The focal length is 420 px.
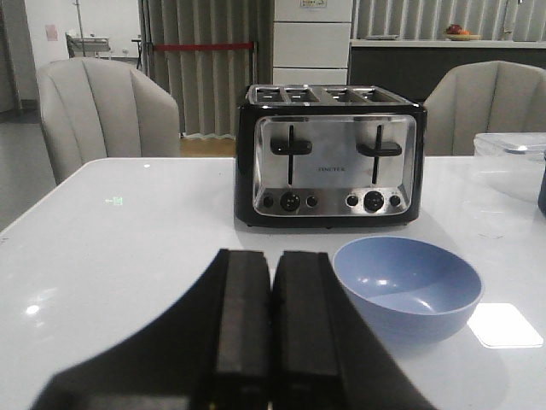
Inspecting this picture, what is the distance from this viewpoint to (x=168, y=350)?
7.0 centimetres

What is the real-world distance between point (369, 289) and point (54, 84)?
1269 mm

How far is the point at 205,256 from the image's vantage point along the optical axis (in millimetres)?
520

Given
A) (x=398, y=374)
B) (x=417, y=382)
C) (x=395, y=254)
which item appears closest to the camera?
(x=398, y=374)

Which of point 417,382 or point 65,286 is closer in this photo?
point 417,382

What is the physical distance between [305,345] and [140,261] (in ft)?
1.53

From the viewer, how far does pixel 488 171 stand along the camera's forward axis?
2.557ft

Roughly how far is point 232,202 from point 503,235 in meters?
0.40

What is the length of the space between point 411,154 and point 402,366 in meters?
0.29

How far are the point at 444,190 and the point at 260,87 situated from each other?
1.223 feet

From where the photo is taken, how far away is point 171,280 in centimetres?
46.9

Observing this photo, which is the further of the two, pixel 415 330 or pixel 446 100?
pixel 446 100

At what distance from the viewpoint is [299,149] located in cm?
52.7

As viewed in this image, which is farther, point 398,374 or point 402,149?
point 402,149

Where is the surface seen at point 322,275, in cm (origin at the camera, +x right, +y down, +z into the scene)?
(1.2, 2.2, 10.3)

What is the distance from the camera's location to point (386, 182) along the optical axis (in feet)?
1.87

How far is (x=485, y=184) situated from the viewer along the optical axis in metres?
0.78

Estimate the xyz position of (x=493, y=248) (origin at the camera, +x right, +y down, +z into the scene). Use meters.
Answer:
(0.286, 0.082, 0.549)

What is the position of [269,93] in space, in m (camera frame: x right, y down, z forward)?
(-0.007, -0.147, 0.667)

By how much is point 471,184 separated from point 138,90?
1.19m

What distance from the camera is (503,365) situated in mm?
357

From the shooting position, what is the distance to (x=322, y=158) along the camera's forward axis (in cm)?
55.6

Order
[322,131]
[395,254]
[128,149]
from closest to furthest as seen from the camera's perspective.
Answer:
[395,254] → [322,131] → [128,149]
